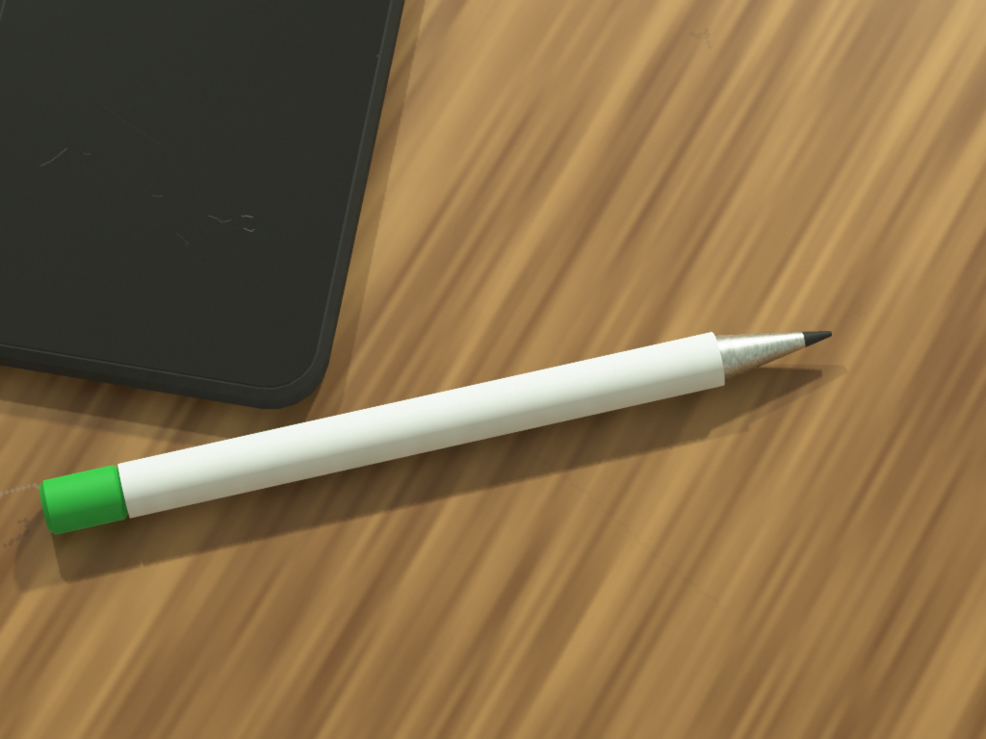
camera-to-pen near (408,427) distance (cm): 59.1
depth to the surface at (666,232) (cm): 61.5
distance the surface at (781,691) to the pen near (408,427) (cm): 8.2
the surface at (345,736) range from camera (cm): 58.1
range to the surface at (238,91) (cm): 61.7
